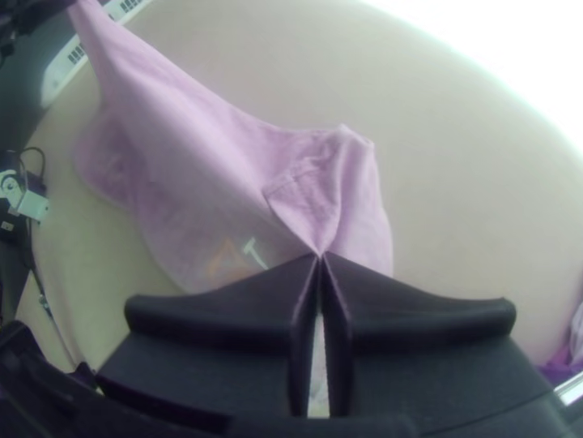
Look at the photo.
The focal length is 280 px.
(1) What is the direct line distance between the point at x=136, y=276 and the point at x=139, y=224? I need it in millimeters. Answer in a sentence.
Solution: distance from the point at x=136, y=276 to the point at x=139, y=224 is roughly 67 millimeters
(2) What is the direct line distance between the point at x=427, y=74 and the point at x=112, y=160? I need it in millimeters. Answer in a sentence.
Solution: distance from the point at x=427, y=74 to the point at x=112, y=160 is roughly 434 millimeters
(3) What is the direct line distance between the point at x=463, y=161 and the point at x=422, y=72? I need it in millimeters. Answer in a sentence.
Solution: distance from the point at x=463, y=161 to the point at x=422, y=72 is roughly 131 millimeters
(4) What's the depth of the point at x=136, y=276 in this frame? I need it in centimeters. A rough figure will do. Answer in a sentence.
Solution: Relative to the camera, the point at x=136, y=276 sits at a depth of 30 centimeters.
